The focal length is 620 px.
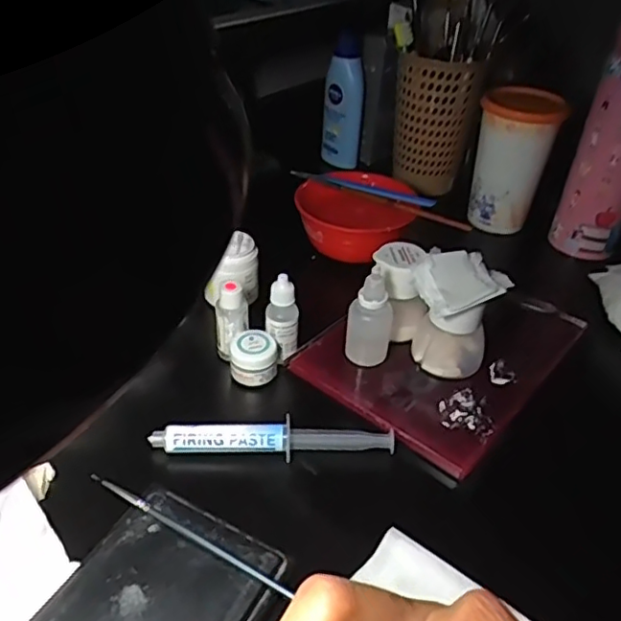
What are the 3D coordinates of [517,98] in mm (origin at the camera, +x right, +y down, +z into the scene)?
(192, -197, 579)

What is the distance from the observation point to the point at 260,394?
44.9cm

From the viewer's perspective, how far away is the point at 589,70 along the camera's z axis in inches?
21.85

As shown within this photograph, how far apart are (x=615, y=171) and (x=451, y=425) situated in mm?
285

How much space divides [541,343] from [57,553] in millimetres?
386

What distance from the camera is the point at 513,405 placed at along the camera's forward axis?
42.1 cm

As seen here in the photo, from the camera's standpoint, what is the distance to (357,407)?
0.417 m

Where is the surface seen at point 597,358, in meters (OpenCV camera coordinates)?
(0.237, 0.040, 0.516)

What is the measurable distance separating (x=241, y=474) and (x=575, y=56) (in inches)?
19.89

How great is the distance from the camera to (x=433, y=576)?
327mm

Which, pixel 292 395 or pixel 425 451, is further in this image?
pixel 292 395

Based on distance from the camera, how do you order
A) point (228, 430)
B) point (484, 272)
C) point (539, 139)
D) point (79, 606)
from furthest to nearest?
point (539, 139) → point (484, 272) → point (228, 430) → point (79, 606)

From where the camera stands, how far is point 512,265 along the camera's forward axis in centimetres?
61.9

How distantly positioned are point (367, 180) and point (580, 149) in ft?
0.626

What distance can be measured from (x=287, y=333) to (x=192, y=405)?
8.7 centimetres

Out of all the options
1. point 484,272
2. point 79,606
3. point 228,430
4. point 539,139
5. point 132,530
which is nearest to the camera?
point 79,606

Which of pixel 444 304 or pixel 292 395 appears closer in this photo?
pixel 444 304

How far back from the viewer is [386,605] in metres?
0.178

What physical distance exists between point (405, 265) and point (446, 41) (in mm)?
322

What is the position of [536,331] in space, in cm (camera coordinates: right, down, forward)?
(18.6, 1.7, 51.4)

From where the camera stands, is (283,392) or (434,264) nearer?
(434,264)

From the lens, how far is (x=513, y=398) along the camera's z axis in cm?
43.0

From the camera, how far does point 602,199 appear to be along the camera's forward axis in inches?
21.84
